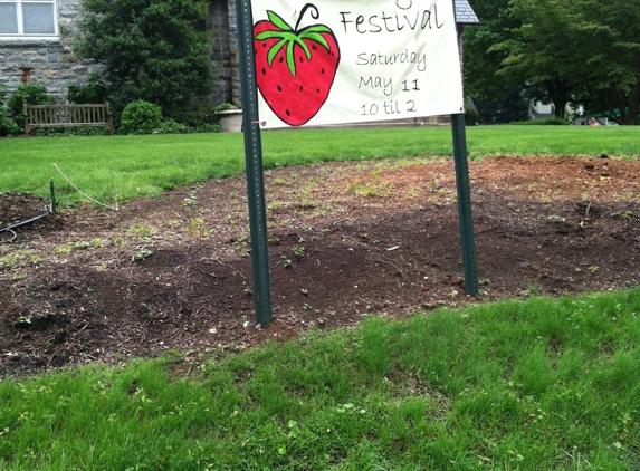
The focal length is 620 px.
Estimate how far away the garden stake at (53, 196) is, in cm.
526.0
